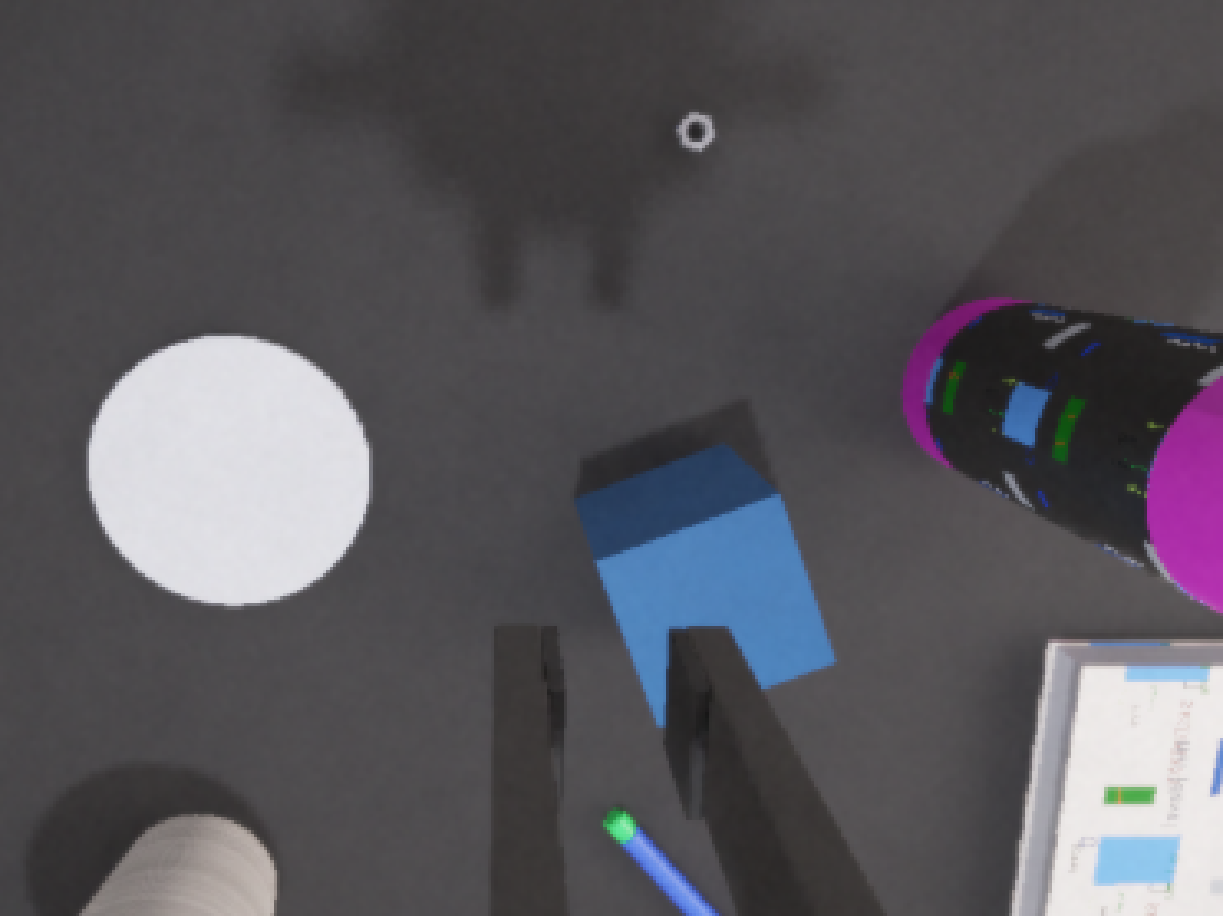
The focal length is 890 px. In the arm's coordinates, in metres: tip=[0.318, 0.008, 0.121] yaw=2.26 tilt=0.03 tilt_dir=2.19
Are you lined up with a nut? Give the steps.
Nut: at (707, 133)
Going straight down, the gripper lands at: (537, 434)
Gap right in the picture ≈ 0.050 m
Gap up in the picture ≈ 0.095 m
Picture right, in the arm's axes = (cos(yaw), sin(yaw)) = (cos(2.26), sin(2.26)) = (-0.636, 0.772)
Picture up, in the arm's axes = (-sin(yaw), cos(yaw)) = (-0.772, -0.636)
Move = gap right × picture right + gap up × picture up = 0.050 × (-0.636, 0.772) + 0.095 × (-0.772, -0.636) = (-0.105, -0.022) m
New position = tip + move = (0.318, 0.008) + (-0.105, -0.022) = (0.213, -0.014) m
Length of the move = √((-0.105)² + (-0.022)²) = 0.107 m
Lined up (within 0.02 m)? 0.107 ≥ 0.02, so no
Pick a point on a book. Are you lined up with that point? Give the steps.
Book: at (1185, 808)
Going straight down, the gripper lands at: (537, 434)
Gap right in the picture ≈ 0.222 m
Gap up in the picture ≈ -0.124 m
Picture right, in the arm's axes = (cos(yaw), sin(yaw)) = (cos(2.26), sin(2.26)) = (-0.636, 0.772)
Picture up, in the arm's axes = (-sin(yaw), cos(yaw)) = (-0.772, -0.636)
Move = gap right × picture right + gap up × picture up = 0.222 × (-0.636, 0.772) + (-0.124) × (-0.772, -0.636) = (-0.045, 0.250) m
New position = tip + move = (0.318, 0.008) + (-0.045, 0.250) = (0.273, 0.258) m
Length of the move = √((-0.045)² + 0.250²) = 0.254 m
Lined up (within 0.02 m)? 0.254 ≥ 0.02, so no
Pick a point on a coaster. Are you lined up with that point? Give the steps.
Coaster: at (229, 469)
Going straight down, the gripper lands at: (537, 434)
Gap right in the picture ≈ -0.097 m
Gap up in the picture ≈ -0.011 m
Picture right, in the arm's axes = (cos(yaw), sin(yaw)) = (cos(2.26), sin(2.26)) = (-0.636, 0.772)
Picture up, in the arm's axes = (-sin(yaw), cos(yaw)) = (-0.772, -0.636)
Move = gap right × picture right + gap up × picture up = -0.097 × (-0.636, 0.772) + (-0.011) × (-0.772, -0.636) = (0.070, -0.068) m
New position = tip + move = (0.318, 0.008) + (0.070, -0.068) = (0.388, -0.060) m
Length of the move = √(0.070² + (-0.068)²) = 0.098 m
Lined up (within 0.02 m)? 0.098 ≥ 0.02, so no
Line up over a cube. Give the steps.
Cube: at (703, 568)
Going straight down, the gripper lands at: (537, 434)
Gap right in the picture ≈ 0.043 m
Gap up in the picture ≈ -0.024 m
Picture right, in the arm's axes = (cos(yaw), sin(yaw)) = (cos(2.26), sin(2.26)) = (-0.636, 0.772)
Picture up, in the arm's axes = (-sin(yaw), cos(yaw)) = (-0.772, -0.636)
Move = gap right × picture right + gap up × picture up = 0.043 × (-0.636, 0.772) + (-0.024) × (-0.772, -0.636) = (-0.009, 0.048) m
New position = tip + move = (0.318, 0.008) + (-0.009, 0.048) = (0.309, 0.056) m
Length of the move = √((-0.009)² + 0.048²) = 0.049 m
Lined up to begin with (within 0.02 m)? 0.049 ≥ 0.02, so no
